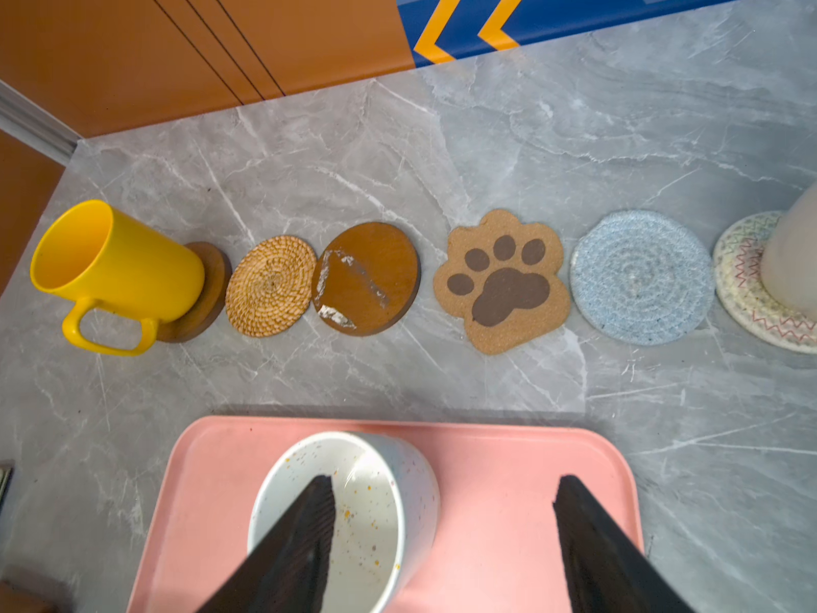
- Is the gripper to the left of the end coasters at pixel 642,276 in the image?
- yes
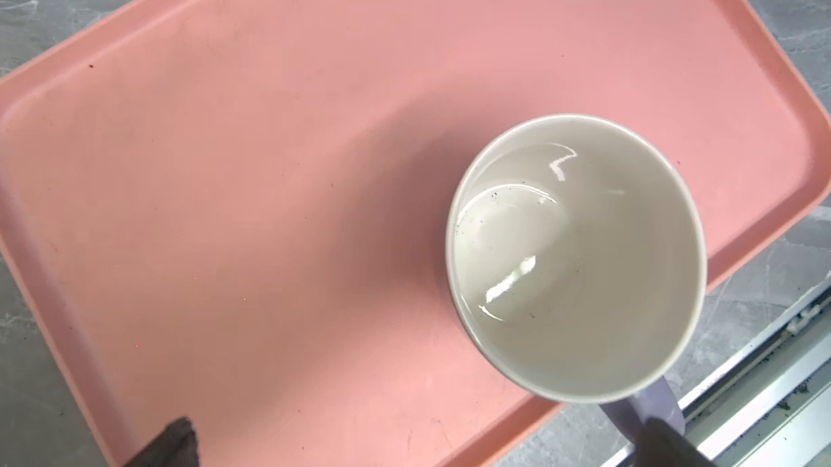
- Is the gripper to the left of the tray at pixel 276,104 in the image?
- no
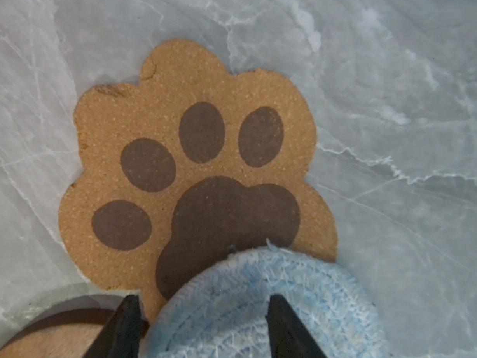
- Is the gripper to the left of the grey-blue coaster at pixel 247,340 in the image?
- yes
